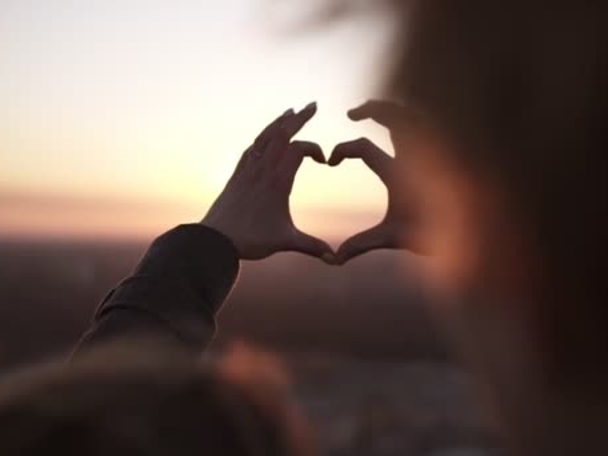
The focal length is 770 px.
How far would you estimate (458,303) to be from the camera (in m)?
0.52

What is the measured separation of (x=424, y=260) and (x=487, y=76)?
218 millimetres

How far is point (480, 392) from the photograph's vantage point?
1.87 ft

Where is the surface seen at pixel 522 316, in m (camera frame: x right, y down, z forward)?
(0.14, 0.06, 0.48)

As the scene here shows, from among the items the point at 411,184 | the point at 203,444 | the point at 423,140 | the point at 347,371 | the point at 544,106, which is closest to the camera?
the point at 203,444

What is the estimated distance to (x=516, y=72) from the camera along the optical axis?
0.46 m

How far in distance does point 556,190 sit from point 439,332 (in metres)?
0.24

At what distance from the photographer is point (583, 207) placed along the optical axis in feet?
1.46

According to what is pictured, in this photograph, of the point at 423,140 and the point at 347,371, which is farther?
the point at 347,371

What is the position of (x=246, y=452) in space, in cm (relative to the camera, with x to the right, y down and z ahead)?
(-2, 9, 32)

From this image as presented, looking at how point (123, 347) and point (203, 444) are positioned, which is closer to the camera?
point (203, 444)

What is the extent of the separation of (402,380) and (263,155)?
2273 cm

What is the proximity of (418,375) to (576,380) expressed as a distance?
2375cm

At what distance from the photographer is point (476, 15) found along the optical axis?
1.53 ft

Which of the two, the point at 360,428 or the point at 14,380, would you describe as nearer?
the point at 14,380

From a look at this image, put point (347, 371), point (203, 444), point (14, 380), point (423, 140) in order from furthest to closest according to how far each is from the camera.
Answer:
point (347, 371) → point (423, 140) → point (14, 380) → point (203, 444)

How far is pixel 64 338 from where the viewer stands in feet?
76.8

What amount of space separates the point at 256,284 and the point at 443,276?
2012 cm

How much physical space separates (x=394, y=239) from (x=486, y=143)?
1.27 ft

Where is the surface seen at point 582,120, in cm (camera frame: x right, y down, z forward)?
(16, -6, 43)

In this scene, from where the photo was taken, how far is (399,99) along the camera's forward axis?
1.74 ft

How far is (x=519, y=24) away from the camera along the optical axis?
45cm

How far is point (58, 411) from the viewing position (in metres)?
0.31
